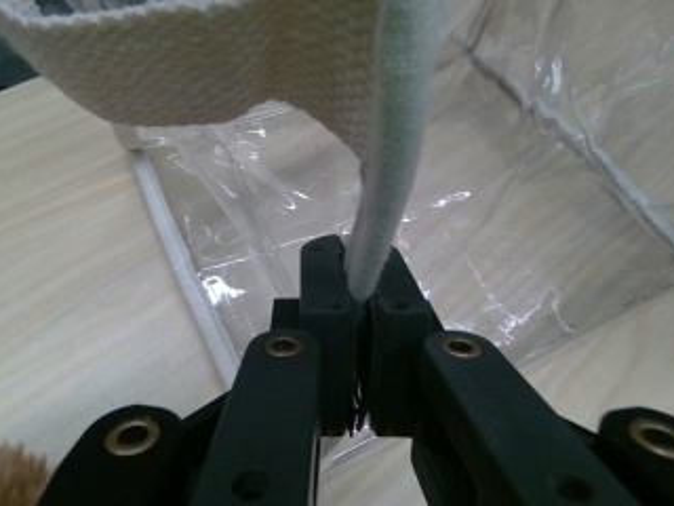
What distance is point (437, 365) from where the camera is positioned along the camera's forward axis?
0.069 m

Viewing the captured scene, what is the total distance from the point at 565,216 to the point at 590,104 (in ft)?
0.335

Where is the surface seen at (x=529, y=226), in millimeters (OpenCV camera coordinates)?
(105, -14, 257)

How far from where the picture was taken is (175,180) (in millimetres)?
254

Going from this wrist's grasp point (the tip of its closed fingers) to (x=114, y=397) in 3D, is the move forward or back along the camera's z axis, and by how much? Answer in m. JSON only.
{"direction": "forward", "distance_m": 0.077}

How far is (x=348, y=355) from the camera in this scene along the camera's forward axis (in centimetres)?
8.1

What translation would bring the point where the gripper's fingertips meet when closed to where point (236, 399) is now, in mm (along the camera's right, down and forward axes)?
(-16, 12, -53)

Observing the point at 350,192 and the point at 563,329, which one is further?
the point at 350,192

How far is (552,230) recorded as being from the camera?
0.257 m

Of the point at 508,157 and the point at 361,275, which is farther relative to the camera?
the point at 508,157

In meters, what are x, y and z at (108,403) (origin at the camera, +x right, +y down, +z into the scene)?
(-0.098, 0.065, 0.190)

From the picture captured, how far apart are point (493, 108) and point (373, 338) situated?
0.868ft

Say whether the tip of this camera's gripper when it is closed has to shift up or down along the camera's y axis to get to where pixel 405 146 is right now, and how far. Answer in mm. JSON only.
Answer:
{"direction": "up", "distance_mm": 25}

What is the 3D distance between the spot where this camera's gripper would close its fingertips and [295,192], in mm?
150

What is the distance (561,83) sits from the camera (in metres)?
0.322

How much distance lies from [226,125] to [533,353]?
8.34 inches

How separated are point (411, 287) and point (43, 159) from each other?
255mm

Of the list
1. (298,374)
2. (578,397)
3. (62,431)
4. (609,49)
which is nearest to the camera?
(298,374)

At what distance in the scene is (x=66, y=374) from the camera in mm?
194

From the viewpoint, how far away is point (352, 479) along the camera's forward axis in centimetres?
18.3

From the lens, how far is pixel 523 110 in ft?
1.001

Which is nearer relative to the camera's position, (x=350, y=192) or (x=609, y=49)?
(x=350, y=192)

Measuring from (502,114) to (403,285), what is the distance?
249mm

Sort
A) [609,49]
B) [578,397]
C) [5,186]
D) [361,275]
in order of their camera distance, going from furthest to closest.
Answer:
[609,49] > [5,186] > [578,397] > [361,275]

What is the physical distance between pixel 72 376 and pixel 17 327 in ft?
0.126

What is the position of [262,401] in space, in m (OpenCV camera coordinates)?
(-0.010, 0.020, 0.061)

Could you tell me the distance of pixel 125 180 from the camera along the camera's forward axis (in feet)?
0.823
